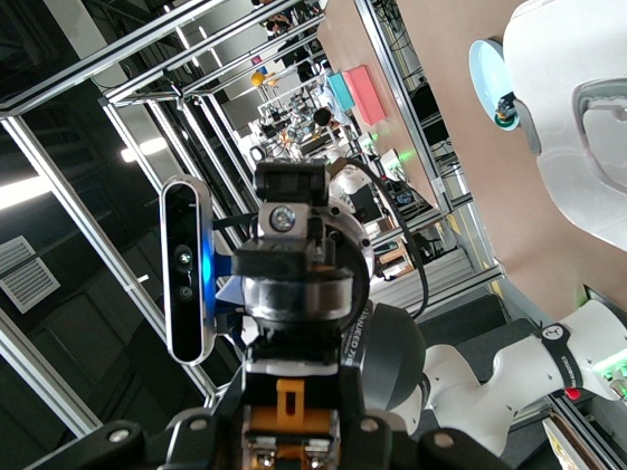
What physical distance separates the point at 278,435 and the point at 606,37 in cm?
33.2

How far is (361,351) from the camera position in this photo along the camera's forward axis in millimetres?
308

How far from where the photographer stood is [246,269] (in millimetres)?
126

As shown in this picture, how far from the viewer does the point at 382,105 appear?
8.380 ft

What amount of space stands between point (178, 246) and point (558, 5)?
326 mm

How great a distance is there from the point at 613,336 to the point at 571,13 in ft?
2.221

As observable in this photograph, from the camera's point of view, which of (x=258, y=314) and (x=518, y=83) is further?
(x=518, y=83)

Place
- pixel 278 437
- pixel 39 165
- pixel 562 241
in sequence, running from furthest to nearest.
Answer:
pixel 39 165
pixel 562 241
pixel 278 437

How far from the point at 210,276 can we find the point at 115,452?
0.331 ft

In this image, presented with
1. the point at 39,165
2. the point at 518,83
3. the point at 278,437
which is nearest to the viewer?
the point at 278,437

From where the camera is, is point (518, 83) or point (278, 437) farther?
point (518, 83)

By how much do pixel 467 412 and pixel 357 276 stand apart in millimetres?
687

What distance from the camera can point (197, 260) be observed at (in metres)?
0.196

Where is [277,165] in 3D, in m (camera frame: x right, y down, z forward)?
(-0.012, -0.023, 0.143)

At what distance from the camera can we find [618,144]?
33.2 centimetres

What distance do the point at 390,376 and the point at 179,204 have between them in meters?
0.201

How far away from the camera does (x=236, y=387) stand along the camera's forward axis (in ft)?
0.457

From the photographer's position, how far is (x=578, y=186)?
42.0cm

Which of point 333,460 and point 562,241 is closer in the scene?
point 333,460

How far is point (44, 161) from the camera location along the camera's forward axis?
53.24 inches

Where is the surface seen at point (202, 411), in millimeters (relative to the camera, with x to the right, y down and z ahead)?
(-32, 51, 125)

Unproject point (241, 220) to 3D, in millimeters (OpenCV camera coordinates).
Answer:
(-40, -8, 245)

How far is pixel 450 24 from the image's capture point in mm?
939
